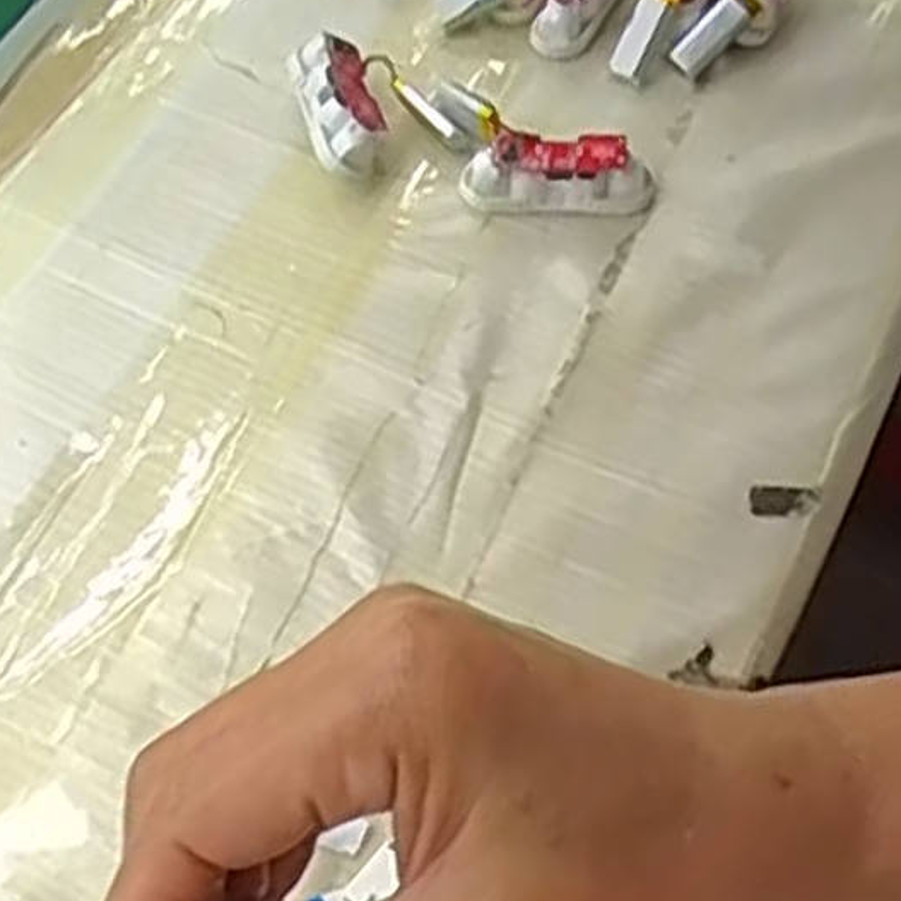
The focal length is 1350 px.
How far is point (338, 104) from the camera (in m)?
0.457
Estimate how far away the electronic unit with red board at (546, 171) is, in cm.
44.8
